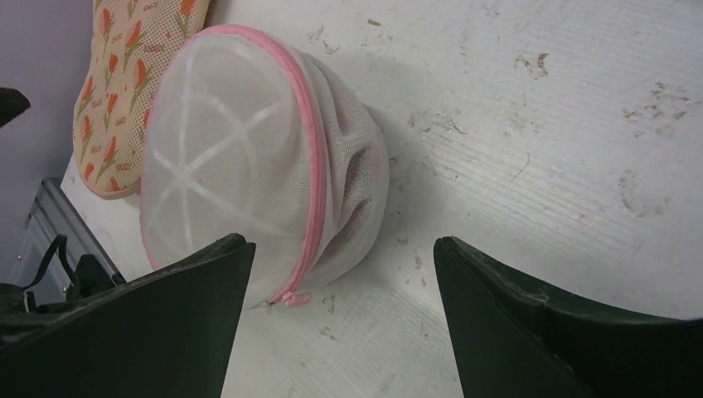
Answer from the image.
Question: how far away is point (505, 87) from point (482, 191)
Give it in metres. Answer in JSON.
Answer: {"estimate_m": 0.066}

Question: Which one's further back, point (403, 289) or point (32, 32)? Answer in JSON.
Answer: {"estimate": "point (32, 32)"}

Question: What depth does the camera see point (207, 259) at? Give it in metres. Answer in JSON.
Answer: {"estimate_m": 0.111}

